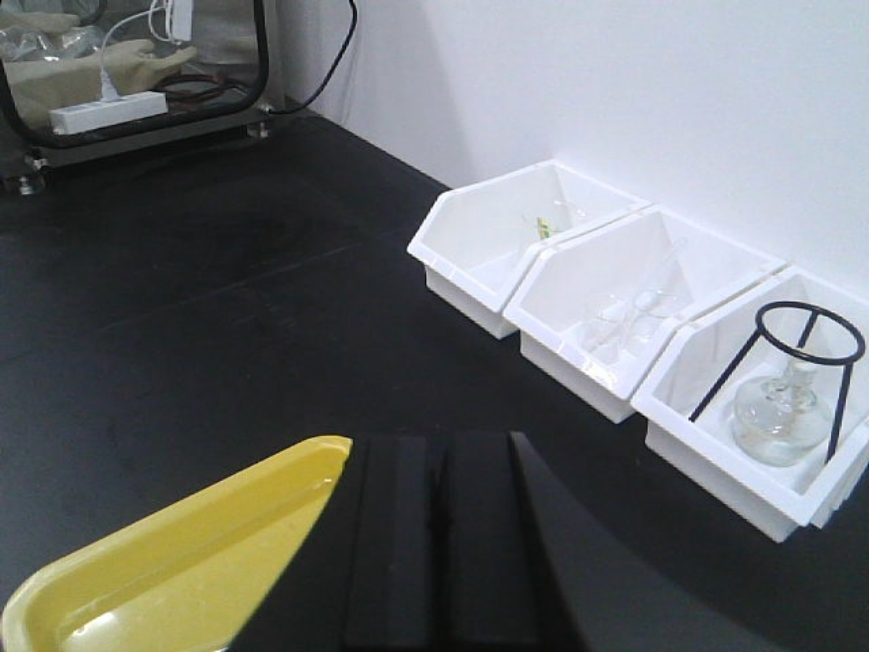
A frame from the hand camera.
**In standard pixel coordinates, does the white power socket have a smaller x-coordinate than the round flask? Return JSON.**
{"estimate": "yes"}

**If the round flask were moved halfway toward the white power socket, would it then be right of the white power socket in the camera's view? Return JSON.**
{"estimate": "yes"}

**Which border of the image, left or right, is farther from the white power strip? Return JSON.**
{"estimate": "right"}

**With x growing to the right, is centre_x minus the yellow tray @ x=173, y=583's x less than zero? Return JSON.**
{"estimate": "no"}

